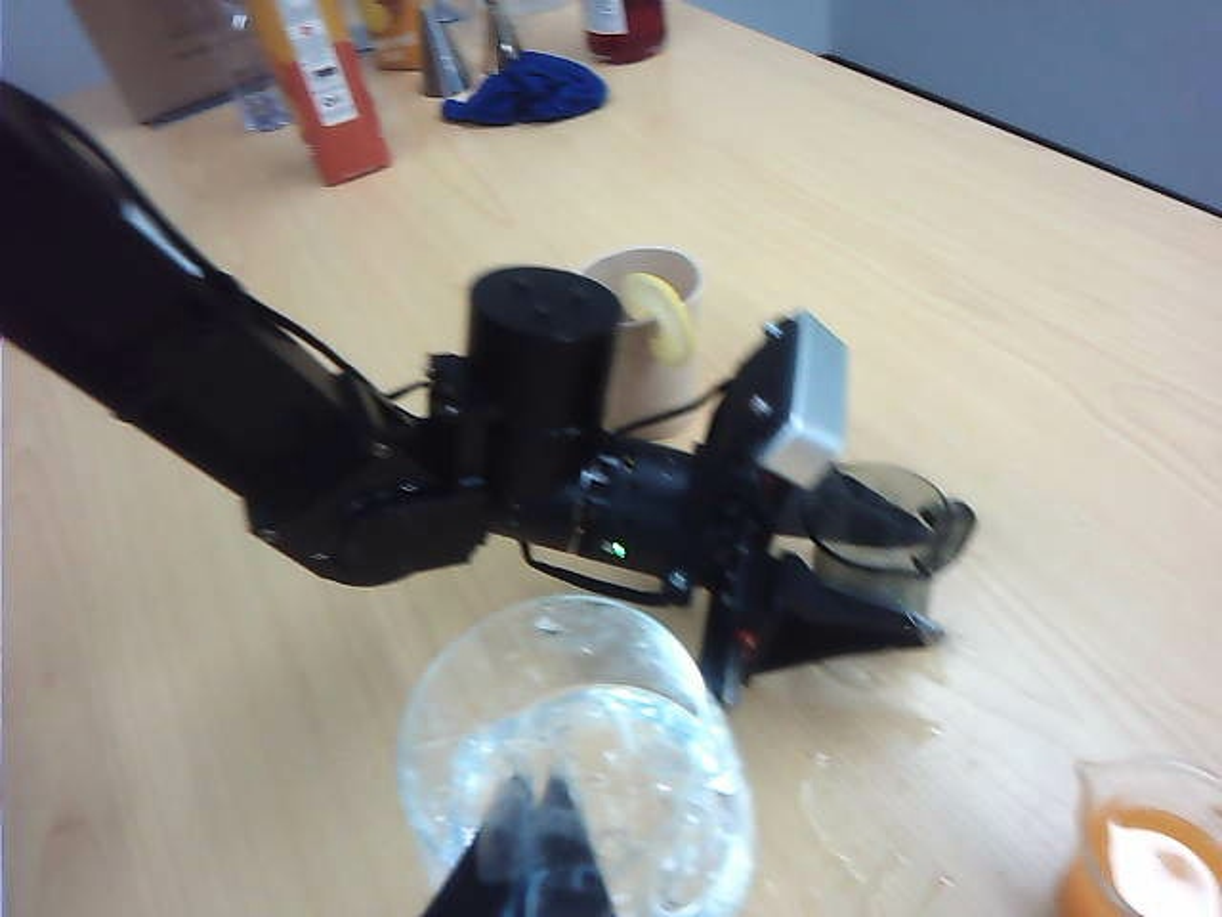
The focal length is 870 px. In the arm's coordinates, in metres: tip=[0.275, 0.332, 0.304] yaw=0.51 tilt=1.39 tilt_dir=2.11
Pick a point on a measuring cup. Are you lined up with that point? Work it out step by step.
Measuring cup: at (881, 579)
Where the gripper would land if it went straight down: below the picture
Gap right in the picture ~ 0.088 m
Gap up in the picture ~ 0.187 m
Picture right, in the arm's axes = (cos(yaw), sin(yaw)) = (cos(0.51), sin(0.51)) = (0.873, 0.488)
Picture up, in the arm's axes = (-sin(yaw), cos(yaw)) = (-0.488, 0.873)
Move = gap right * picture right + gap up * picture up = 0.088 * (0.873, 0.488) + 0.187 * (-0.488, 0.873) = (-0.014, 0.206) m
Goal = tip + move = (0.275, 0.332) + (-0.014, 0.206) = (0.261, 0.538) m
Distance to move = sqrt((-0.014)**2 + 0.206**2) = 0.206 m
Lined up (within 0.02 m)? 0.206 >= 0.02, so no
